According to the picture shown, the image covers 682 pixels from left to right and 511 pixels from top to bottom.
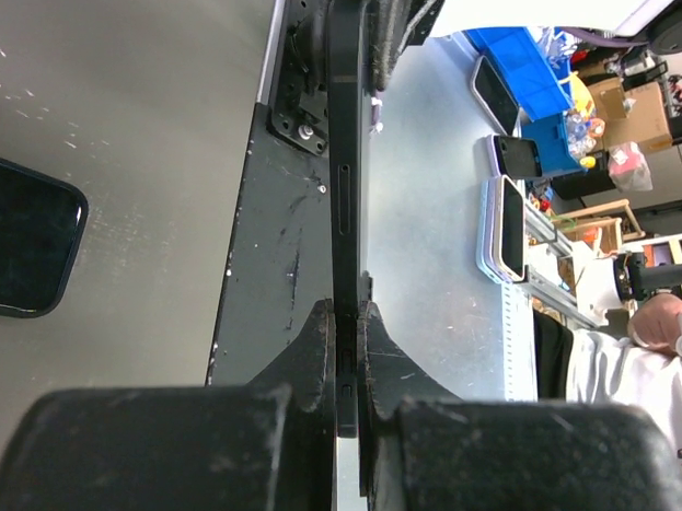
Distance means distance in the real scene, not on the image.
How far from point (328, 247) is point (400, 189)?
0.149m

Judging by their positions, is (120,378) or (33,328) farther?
(120,378)

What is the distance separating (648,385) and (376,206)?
2.735ft

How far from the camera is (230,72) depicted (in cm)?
34.8

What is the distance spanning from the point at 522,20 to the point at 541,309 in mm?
725

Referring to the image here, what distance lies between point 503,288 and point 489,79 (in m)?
0.370

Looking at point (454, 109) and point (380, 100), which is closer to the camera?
point (380, 100)

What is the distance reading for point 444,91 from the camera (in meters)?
0.630

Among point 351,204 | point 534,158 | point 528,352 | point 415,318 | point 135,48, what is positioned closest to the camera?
point 351,204

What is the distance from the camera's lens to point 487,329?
0.600 meters

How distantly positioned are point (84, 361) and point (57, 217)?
8.1cm

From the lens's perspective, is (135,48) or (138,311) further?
(135,48)

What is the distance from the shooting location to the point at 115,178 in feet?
0.877

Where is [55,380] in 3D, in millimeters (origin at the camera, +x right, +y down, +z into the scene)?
(-151, 66, 226)

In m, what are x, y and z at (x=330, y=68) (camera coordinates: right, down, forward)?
(-0.002, -0.040, 0.091)

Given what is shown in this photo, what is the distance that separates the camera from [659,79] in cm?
394.3

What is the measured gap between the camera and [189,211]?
0.301 meters

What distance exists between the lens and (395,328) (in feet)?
1.457

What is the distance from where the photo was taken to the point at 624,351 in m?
0.970

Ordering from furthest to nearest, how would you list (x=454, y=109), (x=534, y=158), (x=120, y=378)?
(x=534, y=158) → (x=454, y=109) → (x=120, y=378)

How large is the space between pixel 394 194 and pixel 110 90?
0.300 meters

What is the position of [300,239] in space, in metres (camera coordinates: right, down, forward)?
(-0.035, -0.014, 0.368)

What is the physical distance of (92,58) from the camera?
26.9 centimetres
